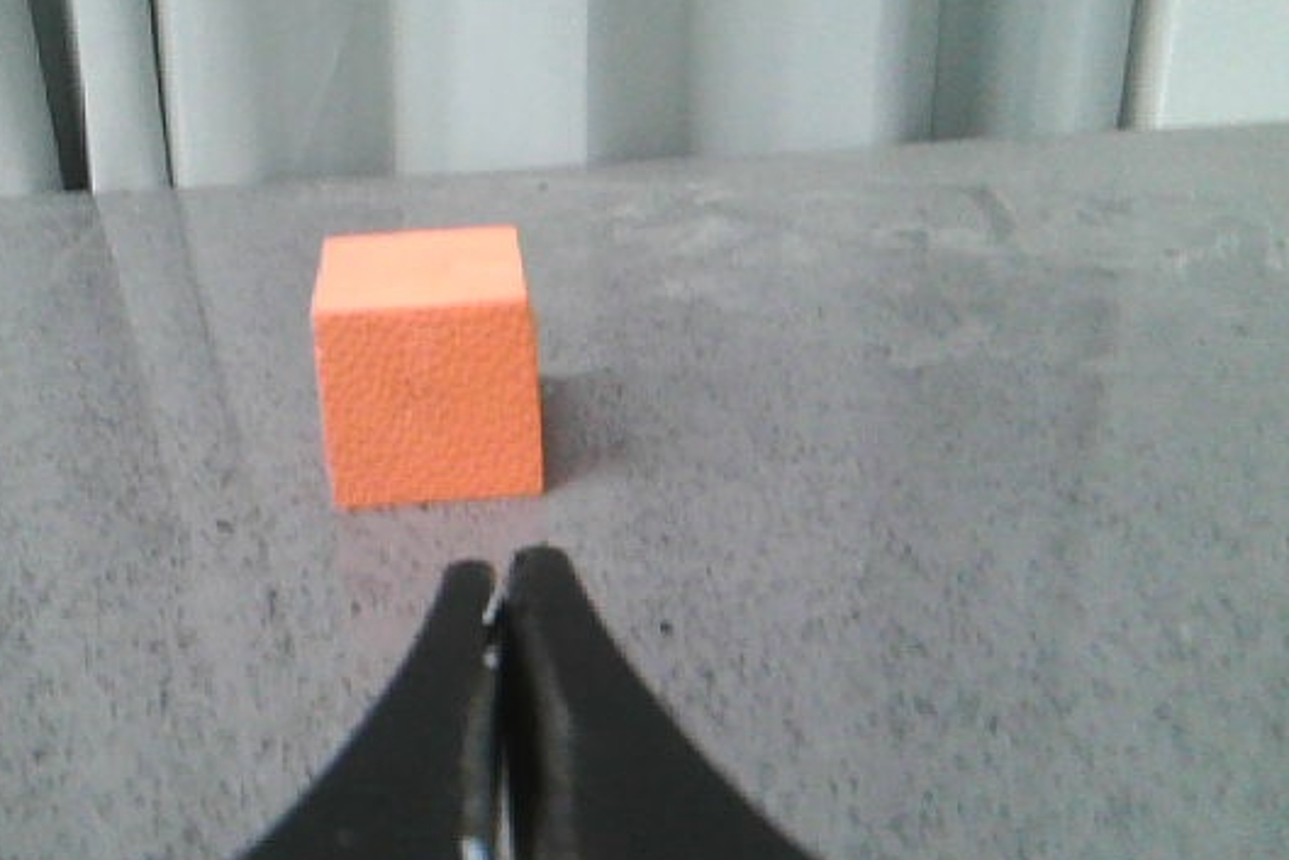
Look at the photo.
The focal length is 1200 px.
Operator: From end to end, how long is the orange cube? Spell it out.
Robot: eight centimetres
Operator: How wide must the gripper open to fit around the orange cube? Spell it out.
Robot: six centimetres
